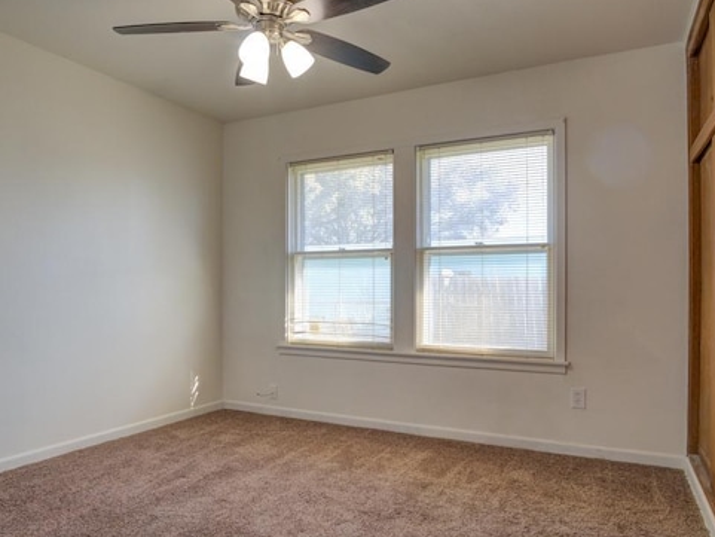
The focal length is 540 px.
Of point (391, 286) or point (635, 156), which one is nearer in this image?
point (635, 156)

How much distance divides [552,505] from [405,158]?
7.85ft

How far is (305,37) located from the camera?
2.41 meters

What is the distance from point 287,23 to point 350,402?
2.74m

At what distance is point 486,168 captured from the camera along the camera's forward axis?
3747 mm

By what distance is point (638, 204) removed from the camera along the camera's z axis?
332 centimetres

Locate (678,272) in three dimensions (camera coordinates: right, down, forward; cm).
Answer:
(182, 3, 323)

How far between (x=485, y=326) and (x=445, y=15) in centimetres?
194

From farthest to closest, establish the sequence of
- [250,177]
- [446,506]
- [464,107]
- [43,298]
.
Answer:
[250,177], [464,107], [43,298], [446,506]

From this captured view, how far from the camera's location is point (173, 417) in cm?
407

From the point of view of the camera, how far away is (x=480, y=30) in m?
3.06

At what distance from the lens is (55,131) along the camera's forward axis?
10.7ft

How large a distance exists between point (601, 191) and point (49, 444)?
145 inches

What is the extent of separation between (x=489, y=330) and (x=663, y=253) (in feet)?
3.63

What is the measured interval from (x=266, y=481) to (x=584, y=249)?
233 centimetres

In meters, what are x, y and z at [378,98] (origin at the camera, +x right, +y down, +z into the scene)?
(0.15, -1.26, 4.09)

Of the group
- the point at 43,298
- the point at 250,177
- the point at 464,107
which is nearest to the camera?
the point at 43,298

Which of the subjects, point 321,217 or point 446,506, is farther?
point 321,217

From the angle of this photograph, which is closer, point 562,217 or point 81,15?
point 81,15

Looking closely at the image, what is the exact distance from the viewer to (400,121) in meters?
4.00

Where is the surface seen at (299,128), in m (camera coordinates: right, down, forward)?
(-0.47, -1.12, 4.37)

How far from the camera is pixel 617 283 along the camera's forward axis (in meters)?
3.37

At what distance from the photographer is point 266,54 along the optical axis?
233cm
